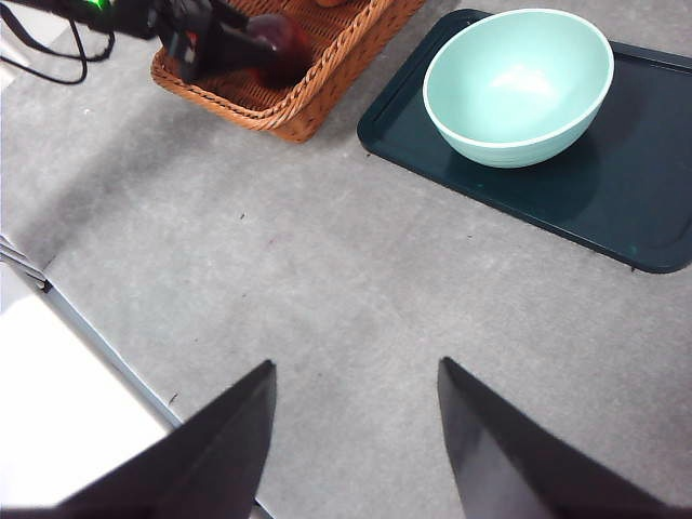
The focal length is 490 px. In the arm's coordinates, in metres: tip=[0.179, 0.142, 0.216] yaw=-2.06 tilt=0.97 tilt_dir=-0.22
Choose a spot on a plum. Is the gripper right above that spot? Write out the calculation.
Plum: pixel (284, 38)
Where the gripper would land: (473, 477)
Gap right in the image ~ -0.114 m
Gap up in the image ~ 0.354 m
Image right, in the arm's axes = (cos(yaw), sin(yaw)) = (cos(-2.06), sin(-2.06)) = (-0.470, -0.883)
Image up, in the arm's axes = (-sin(yaw), cos(yaw)) = (0.883, -0.470)
Move = gap right * image right + gap up * image up = -0.114 * (-0.470, -0.883) + 0.354 * (0.883, -0.470) = (0.366, -0.066) m
New position = tip + move = (0.179, 0.142) + (0.366, -0.066) = (0.545, 0.076) m
Length of the move = sqrt(0.366**2 + (-0.066)**2) = 0.372 m
Lined up (within 0.02 m)? 0.372 >= 0.02, so no
